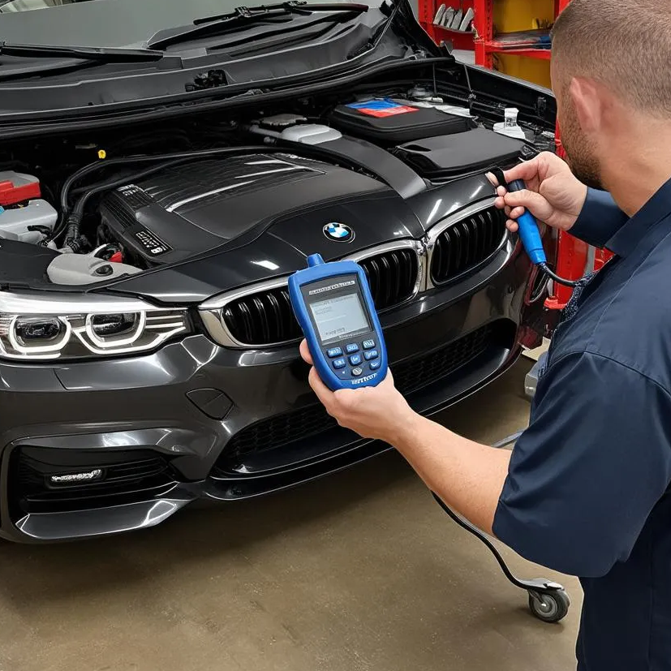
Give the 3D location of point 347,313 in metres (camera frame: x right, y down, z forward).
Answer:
(0.02, -0.04, 1.69)

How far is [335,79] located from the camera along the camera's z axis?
280cm

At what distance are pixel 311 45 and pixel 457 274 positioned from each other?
3.34ft

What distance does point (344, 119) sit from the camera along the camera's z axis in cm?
273

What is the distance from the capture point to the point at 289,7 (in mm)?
2910

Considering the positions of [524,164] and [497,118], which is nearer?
[524,164]

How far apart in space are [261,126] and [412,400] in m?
1.03

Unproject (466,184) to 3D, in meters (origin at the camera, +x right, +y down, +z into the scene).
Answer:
(0.34, -0.39, 2.36)

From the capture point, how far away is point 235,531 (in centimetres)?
237

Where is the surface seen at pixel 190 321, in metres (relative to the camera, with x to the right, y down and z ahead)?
(-0.31, -0.03, 1.94)

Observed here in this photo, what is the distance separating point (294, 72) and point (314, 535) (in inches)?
55.1

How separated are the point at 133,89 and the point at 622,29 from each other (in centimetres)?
176

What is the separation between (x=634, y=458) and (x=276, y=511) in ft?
5.19

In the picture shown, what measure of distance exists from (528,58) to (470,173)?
2796 millimetres

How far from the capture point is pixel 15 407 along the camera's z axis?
71.9 inches

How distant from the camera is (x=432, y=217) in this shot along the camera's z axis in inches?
88.3

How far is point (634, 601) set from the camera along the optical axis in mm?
1208

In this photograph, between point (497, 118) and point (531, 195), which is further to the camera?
point (497, 118)

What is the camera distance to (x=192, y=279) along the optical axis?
6.46ft

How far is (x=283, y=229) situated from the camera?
82.5 inches

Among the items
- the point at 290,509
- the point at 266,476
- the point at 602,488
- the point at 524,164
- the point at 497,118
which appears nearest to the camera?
the point at 602,488

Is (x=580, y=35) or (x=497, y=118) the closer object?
(x=580, y=35)

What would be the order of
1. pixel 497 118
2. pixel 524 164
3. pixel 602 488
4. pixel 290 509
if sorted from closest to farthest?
pixel 602 488, pixel 524 164, pixel 290 509, pixel 497 118
